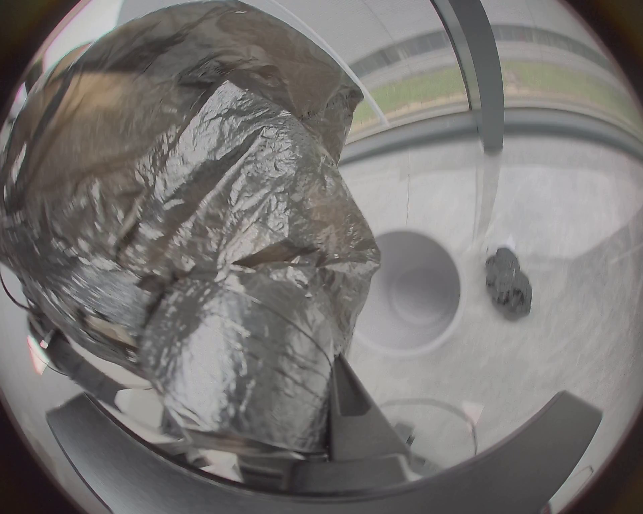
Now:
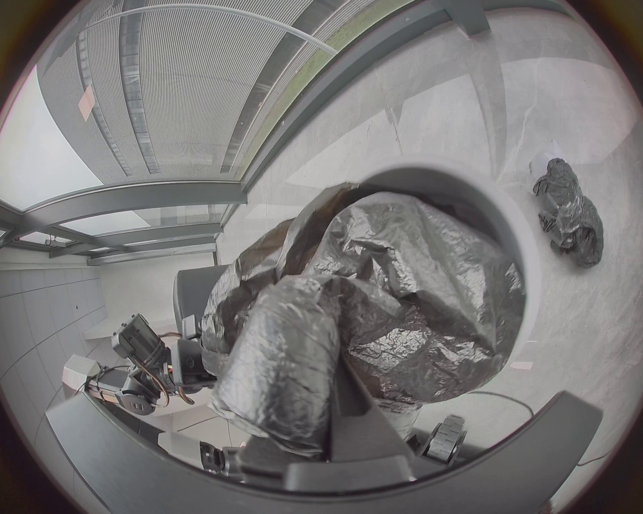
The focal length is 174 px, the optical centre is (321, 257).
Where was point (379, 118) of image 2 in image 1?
[399, 189]
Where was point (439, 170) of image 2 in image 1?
[430, 238]
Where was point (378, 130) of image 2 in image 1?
[396, 196]
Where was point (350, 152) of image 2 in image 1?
[370, 203]
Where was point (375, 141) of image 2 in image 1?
[391, 203]
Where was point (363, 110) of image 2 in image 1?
[390, 178]
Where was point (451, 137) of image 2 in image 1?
[443, 218]
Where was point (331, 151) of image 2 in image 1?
[355, 197]
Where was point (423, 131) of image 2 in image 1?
[426, 208]
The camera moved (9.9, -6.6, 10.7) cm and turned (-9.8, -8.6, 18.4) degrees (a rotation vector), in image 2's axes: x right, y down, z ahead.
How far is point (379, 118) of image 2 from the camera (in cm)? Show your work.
Same point in image 1: (399, 189)
Lens distortion: too large to triangulate
Depth by eye ≈ 34.7 cm
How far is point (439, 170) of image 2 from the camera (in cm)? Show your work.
Same point in image 1: (430, 238)
Lens distortion: too large to triangulate
Depth by eye ≈ 10.2 cm
